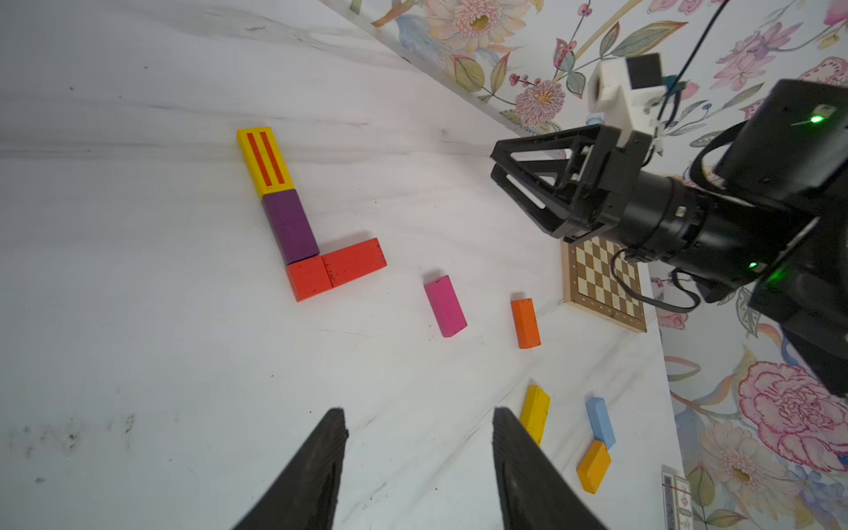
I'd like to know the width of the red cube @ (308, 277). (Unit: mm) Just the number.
31
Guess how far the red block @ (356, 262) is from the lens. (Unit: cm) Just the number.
28.5
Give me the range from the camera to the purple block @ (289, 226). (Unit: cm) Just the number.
26.0
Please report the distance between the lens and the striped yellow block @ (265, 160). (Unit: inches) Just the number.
10.3
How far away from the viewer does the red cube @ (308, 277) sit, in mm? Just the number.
257
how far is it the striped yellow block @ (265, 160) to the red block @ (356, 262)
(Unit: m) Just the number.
0.115
